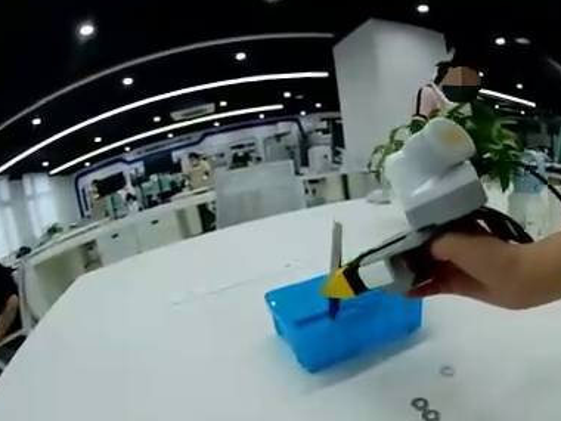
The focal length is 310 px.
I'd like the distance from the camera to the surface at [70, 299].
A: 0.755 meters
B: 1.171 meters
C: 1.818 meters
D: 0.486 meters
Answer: A
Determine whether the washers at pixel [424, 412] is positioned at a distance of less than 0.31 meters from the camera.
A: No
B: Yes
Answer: B
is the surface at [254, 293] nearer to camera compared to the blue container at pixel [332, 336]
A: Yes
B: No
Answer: B
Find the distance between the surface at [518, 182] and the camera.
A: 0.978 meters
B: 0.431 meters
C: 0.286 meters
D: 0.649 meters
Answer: D
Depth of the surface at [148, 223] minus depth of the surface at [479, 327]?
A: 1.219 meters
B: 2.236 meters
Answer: B
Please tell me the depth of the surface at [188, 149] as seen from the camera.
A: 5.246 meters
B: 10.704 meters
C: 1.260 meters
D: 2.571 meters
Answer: A
